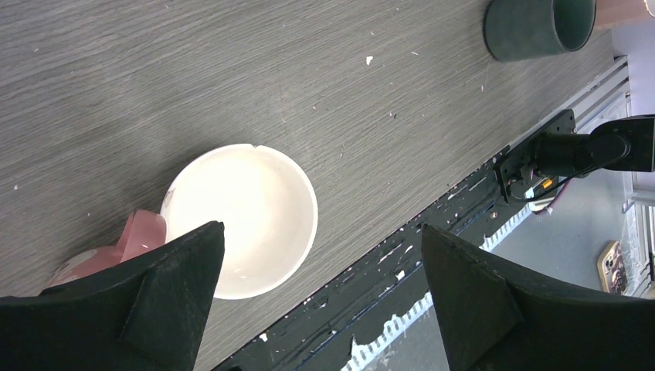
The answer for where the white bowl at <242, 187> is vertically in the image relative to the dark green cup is down.
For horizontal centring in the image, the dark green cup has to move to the left.
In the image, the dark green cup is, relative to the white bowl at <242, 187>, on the right.
